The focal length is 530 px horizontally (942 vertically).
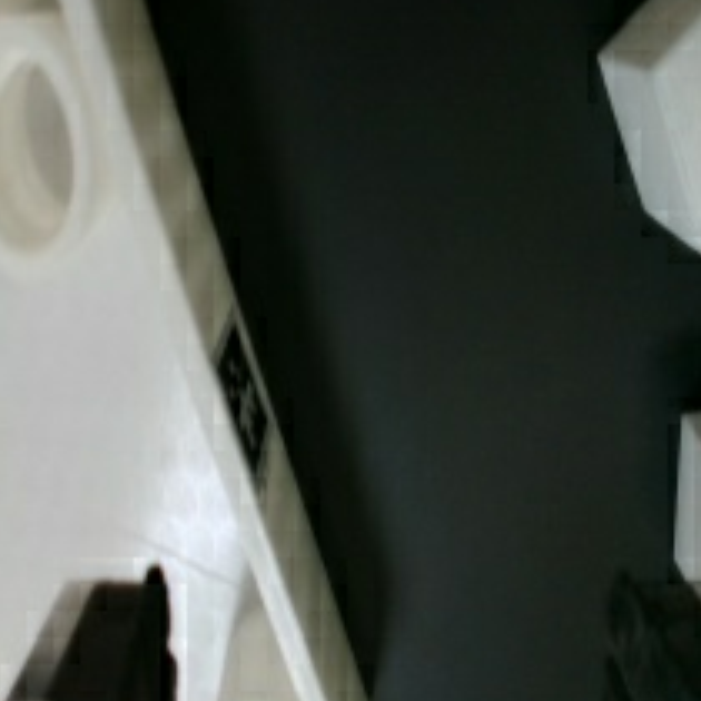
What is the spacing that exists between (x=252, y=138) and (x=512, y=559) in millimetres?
115

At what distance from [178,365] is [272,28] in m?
0.064

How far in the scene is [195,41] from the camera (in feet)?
0.478

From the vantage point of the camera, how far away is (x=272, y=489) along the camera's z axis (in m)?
0.153

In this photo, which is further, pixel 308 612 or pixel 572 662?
pixel 572 662

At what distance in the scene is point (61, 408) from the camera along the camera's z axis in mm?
165

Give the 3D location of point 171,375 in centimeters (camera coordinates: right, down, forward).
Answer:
(-5.5, 0.4, 16.4)

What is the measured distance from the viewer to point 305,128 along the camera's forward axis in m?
0.151

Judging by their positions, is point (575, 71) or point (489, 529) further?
point (489, 529)

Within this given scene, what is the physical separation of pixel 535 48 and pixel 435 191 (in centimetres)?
3.5

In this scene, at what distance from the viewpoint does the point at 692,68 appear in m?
0.117

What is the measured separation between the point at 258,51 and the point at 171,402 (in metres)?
0.066

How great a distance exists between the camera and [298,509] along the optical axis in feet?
0.555

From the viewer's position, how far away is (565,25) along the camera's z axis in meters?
0.145

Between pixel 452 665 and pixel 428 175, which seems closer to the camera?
pixel 428 175

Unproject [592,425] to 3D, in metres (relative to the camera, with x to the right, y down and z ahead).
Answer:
(0.077, 0.014, 0.169)

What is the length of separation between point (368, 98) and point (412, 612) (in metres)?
0.099

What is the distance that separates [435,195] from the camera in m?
0.155

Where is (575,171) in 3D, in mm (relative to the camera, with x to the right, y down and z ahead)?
(66, -29, 153)

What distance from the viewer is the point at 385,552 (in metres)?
0.179

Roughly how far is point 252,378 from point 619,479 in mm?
120
